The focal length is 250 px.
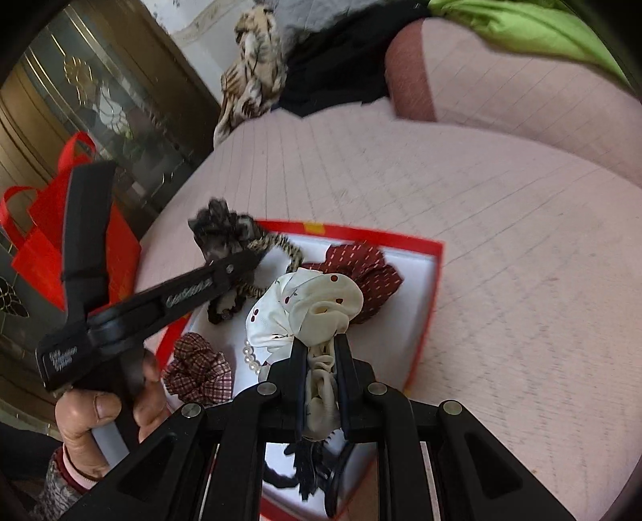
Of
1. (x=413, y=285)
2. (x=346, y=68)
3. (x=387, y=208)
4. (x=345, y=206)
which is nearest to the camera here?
(x=413, y=285)

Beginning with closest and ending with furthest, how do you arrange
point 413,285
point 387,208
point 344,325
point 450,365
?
1. point 344,325
2. point 450,365
3. point 413,285
4. point 387,208

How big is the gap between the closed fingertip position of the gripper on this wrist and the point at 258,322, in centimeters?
3.8

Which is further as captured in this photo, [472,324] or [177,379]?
[177,379]

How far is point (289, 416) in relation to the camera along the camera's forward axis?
0.232ft

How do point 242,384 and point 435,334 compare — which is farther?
point 242,384

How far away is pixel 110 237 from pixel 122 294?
0.387 ft

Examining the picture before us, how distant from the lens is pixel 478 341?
0.164 meters

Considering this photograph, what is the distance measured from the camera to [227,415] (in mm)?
70

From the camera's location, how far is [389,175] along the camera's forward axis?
0.303m

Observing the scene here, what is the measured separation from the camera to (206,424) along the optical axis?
6.4cm

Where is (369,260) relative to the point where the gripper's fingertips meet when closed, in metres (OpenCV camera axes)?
(0.043, -0.051, 0.078)

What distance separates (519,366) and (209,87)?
1.319m

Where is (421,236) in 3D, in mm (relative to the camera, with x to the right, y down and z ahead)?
(108, -42, 237)

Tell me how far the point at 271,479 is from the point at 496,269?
0.895ft

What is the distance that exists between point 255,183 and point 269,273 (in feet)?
0.764

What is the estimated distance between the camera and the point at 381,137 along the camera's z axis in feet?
1.200

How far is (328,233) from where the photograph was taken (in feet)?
0.840

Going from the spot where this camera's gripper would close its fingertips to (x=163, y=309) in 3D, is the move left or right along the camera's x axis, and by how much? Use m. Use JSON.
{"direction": "left", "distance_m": 0.071}

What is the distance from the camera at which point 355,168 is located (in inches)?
13.32

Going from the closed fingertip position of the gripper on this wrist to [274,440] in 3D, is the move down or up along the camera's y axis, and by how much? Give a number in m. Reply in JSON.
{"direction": "down", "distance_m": 0.017}

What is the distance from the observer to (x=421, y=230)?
24.0 cm

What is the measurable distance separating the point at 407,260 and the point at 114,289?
48.3 centimetres

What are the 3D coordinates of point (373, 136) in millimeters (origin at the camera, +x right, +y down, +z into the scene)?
(100, -249, 377)

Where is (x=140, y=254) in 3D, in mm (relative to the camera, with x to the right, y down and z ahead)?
(-431, -54, 489)

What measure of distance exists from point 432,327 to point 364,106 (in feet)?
1.588
